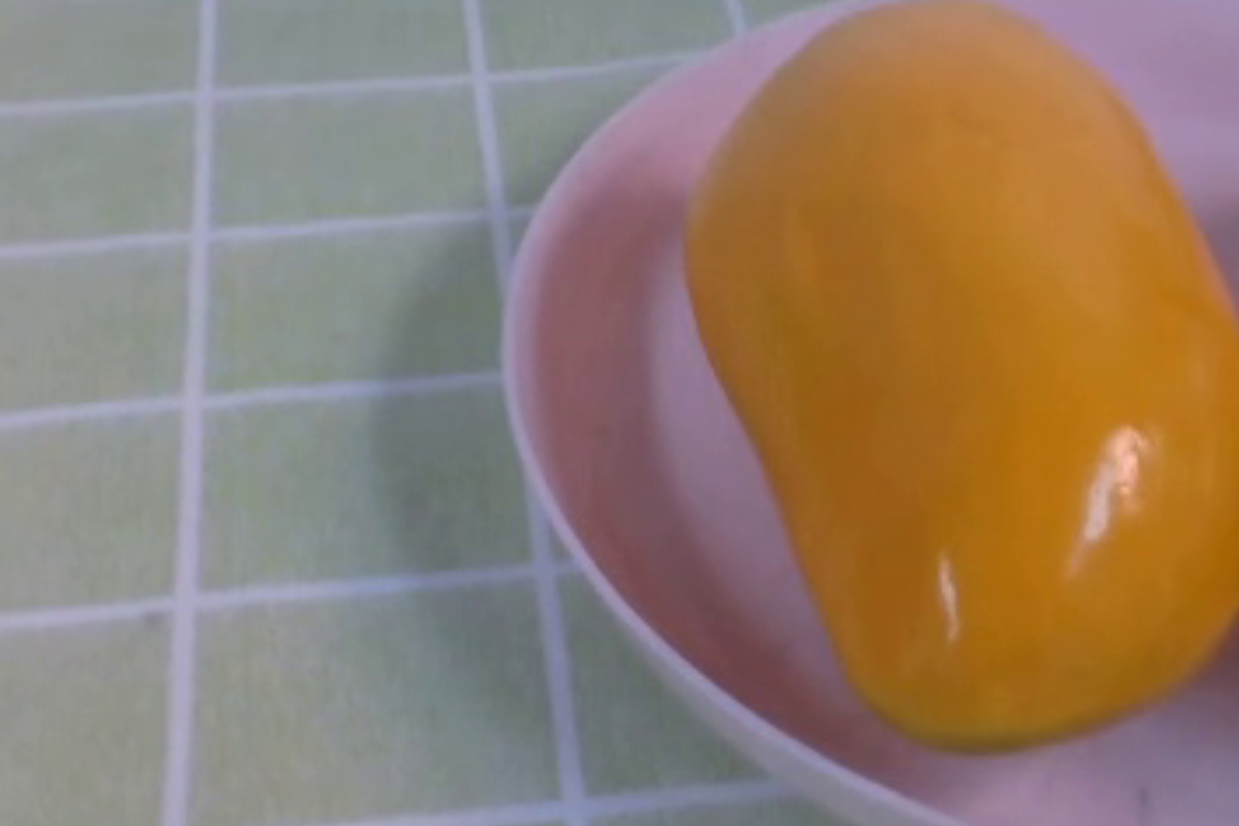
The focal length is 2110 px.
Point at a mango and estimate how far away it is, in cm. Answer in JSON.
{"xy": [974, 337], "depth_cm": 23.6}
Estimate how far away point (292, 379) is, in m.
0.317
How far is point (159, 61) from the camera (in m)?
0.381
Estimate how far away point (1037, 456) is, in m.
0.227
